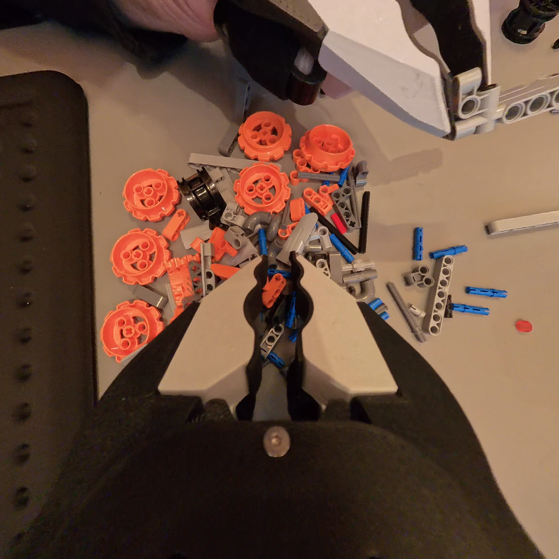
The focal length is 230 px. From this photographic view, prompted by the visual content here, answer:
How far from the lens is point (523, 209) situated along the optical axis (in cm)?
17.2

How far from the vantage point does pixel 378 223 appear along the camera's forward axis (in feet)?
0.565

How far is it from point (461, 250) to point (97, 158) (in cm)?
27.9

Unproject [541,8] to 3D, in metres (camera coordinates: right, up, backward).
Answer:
(0.200, 0.207, -0.179)

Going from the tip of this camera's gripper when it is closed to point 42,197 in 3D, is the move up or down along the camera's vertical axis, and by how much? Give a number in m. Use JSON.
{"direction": "up", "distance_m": 0.041}

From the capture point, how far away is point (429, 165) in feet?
0.588

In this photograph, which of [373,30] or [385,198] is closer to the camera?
[373,30]

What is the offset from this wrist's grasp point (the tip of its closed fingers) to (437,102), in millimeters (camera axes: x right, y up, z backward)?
(62, 55, 59)

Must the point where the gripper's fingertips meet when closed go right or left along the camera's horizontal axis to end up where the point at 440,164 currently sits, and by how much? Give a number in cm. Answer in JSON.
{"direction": "right", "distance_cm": 12.2}

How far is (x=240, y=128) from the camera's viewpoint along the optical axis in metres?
0.175

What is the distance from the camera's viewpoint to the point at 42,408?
0.446ft

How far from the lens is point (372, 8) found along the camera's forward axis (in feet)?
0.265

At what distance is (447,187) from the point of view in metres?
0.176

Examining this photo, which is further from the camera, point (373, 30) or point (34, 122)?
point (34, 122)

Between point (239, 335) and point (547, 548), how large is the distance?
0.227m

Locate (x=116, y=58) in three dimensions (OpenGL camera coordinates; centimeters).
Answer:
(-13.9, 18.8, -19.9)

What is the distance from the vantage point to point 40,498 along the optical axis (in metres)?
0.128

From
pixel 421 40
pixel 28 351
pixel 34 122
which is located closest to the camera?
pixel 28 351

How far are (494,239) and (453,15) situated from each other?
0.459 feet

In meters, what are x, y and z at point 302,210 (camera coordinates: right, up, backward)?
(0.017, 0.049, -0.166)

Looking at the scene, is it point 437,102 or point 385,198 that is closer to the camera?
point 437,102

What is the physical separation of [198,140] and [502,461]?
30.2 cm

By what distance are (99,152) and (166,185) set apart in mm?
74

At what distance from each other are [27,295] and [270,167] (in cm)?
17.5

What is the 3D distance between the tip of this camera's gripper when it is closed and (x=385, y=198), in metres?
0.094

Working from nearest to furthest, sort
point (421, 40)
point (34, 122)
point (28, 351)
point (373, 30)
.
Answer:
point (373, 30), point (28, 351), point (34, 122), point (421, 40)

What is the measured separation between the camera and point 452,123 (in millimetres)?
100
